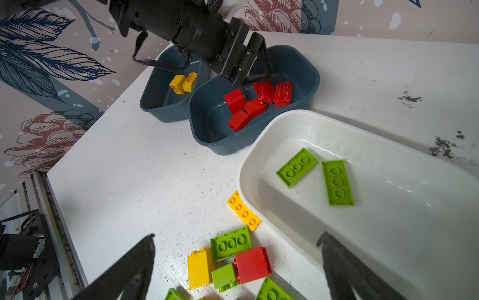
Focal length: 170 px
**Question:** In which direction and by how much should the end effector translate sideways to align with the white container at (x=388, y=234)?
(1) left: 8 inches
(2) right: 8 inches
**Answer:** (2) right: 8 inches

**Question:** If we only count the gripper's forward direction, how far is the white container at (x=388, y=234) from the fingertips?
(1) 1 inch
(2) 3 inches
**Answer:** (2) 3 inches

